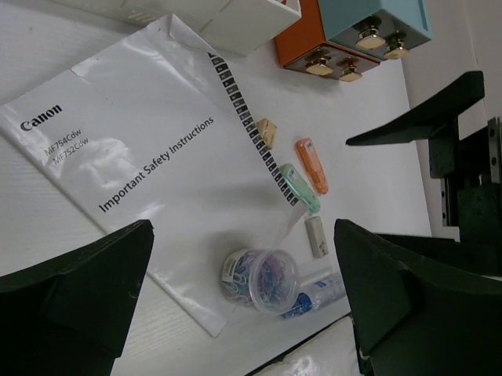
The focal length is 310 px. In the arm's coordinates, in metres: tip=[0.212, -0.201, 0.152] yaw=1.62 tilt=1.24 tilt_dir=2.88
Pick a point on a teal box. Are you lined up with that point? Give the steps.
Teal box: at (382, 29)
Where the gripper would land, going straight down: (130, 243)
Error right in the image ≈ 0.226 m
Error up in the image ≈ 0.252 m
Image right, in the arm's axes = (cos(yaw), sin(yaw)) = (cos(1.62), sin(1.62)) = (-0.049, 0.999)
Image up, in the arm's axes = (-sin(yaw), cos(yaw)) = (-0.999, -0.049)
Move = error right · image right + error up · image up = 0.226 · (-0.049, 0.999) + 0.252 · (-0.999, -0.049) = (-0.263, 0.213) m
Goal = tip + move = (0.212, -0.201) + (-0.263, 0.213) = (-0.051, 0.012) m
Distance to move = √((-0.263)² + 0.213²) = 0.338 m
Lined up (within 0.02 m)? 0.338 ≥ 0.02, so no
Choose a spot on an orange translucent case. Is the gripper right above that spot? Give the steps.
Orange translucent case: at (306, 149)
Where the gripper would land, going straight down: (130, 243)
Error right in the image ≈ 0.220 m
Error up in the image ≈ 0.133 m
Image right, in the arm's axes = (cos(yaw), sin(yaw)) = (cos(1.62), sin(1.62)) = (-0.049, 0.999)
Image up, in the arm's axes = (-sin(yaw), cos(yaw)) = (-0.999, -0.049)
Move = error right · image right + error up · image up = 0.220 · (-0.049, 0.999) + 0.133 · (-0.999, -0.049) = (-0.144, 0.213) m
Goal = tip + move = (0.212, -0.201) + (-0.144, 0.213) = (0.068, 0.012) m
Distance to move = √((-0.144)² + 0.213²) = 0.257 m
Lined up (within 0.02 m)? 0.257 ≥ 0.02, so no
